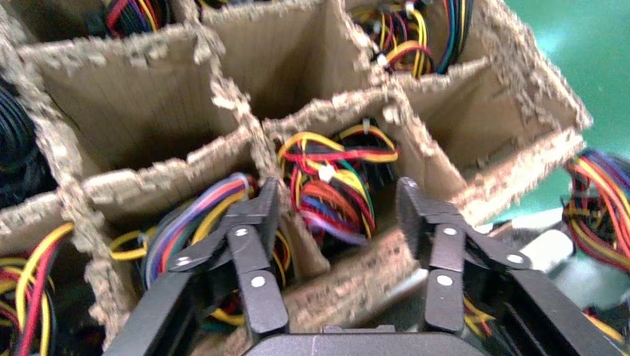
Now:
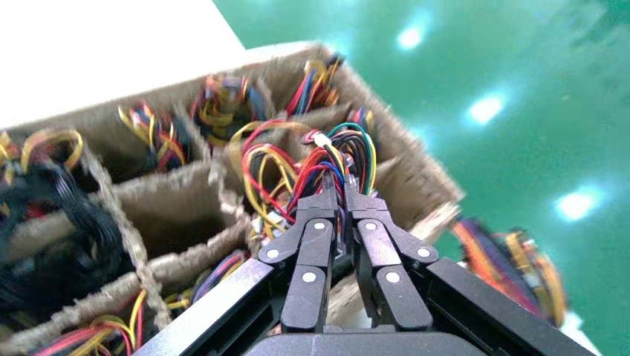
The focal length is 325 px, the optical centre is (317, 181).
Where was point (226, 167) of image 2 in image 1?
[224, 42]
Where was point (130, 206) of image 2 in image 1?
[64, 87]
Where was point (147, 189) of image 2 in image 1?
[88, 59]
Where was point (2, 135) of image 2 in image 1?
out of view
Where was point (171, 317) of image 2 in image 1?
[118, 272]
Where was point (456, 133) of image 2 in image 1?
hidden
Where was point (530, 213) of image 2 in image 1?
hidden
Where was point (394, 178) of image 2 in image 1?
[475, 90]
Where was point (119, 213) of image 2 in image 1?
[31, 89]
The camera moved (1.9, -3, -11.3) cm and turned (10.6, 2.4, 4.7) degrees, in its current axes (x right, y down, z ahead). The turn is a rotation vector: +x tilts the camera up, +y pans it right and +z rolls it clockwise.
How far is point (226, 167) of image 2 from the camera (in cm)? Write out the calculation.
Match in image 1: (224, 42)
Lens distortion: small
Corrected for the turn = (224, 42) rotated by (-10.6, -2.4, -4.7) degrees = (207, 115)
Disparity in y = 115 - 167 = -52 px
Pixels from centre = 115 - 181 = -66 px
Depth = (focal length * move down - pixels from centre * move ahead) / disparity = (325 * (-3) - (-66) * (-11.3)) / (-52) = (-975 - 745.8) / (-52) = -1720.8 / (-52) = 33.1 cm
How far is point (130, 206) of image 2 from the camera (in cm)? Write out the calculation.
Match in image 1: (64, 87)
Lens distortion: small
Corrected for the turn = (64, 87) rotated by (-10.6, -2.4, -4.7) degrees = (45, 169)
Disparity in x = 45 - 130 = -85 px
Pixels from centre = 45 - 317 = -272 px
Depth = (focal length * move right - pixels from centre * move ahead) / disparity = (325 * 1.9 - (-272) * (-11.3)) / (-85) = (617.5 - 3073.6) / (-85) = -2456.1 / (-85) = 28.9 cm
